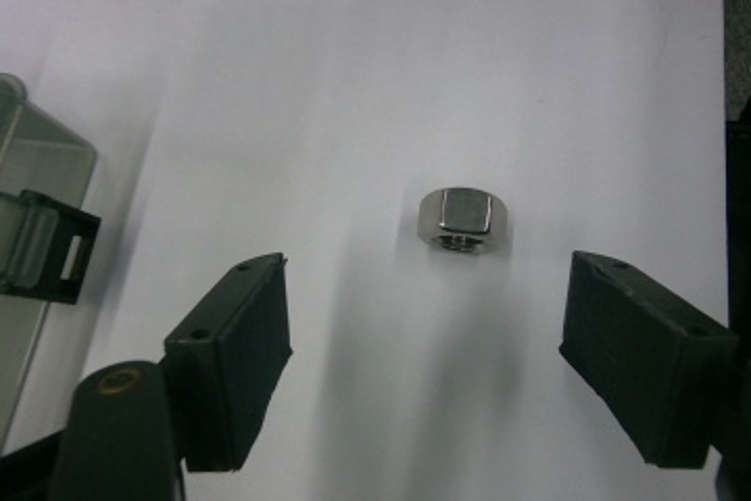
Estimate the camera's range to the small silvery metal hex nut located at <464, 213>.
11.3 centimetres or so.
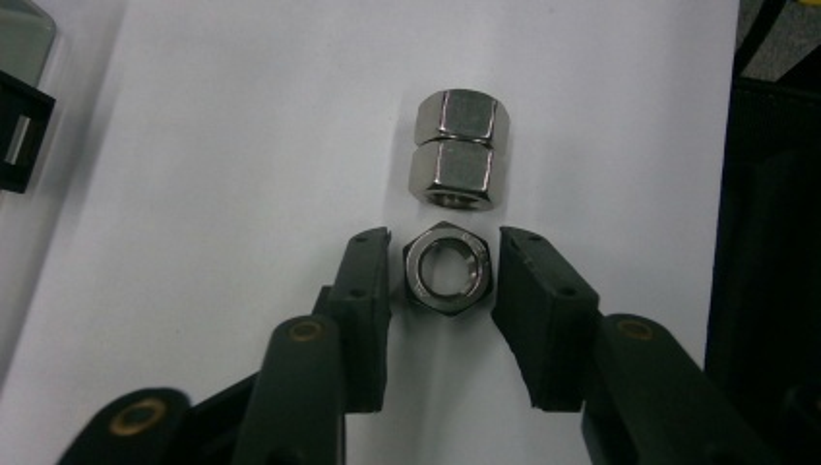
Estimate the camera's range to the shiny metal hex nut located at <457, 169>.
9.6 centimetres or so.
